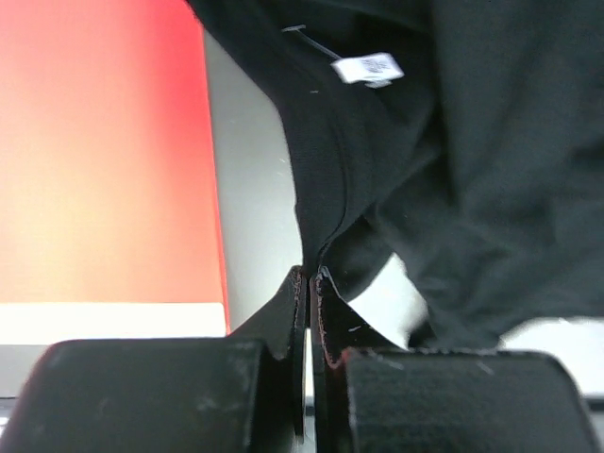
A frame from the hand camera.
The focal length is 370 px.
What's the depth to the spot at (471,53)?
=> That's 16.2 cm.
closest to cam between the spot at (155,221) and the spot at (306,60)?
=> I'd say the spot at (306,60).
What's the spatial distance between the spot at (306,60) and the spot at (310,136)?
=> Around 3.4 cm, point to point.
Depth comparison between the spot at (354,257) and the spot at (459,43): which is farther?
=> The spot at (354,257), by depth.
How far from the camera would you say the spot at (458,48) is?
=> About 16.1 cm.
